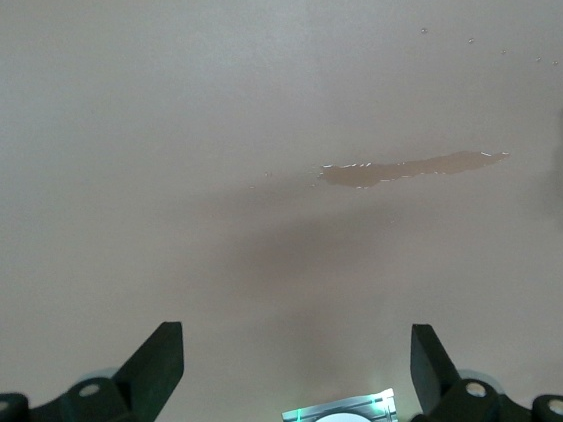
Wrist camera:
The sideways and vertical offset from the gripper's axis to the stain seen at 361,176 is 6.6 cm right and 4.1 cm up.
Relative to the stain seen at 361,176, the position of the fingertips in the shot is lower.
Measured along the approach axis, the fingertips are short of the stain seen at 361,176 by 41.3 cm.
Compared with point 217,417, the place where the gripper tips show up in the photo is higher.
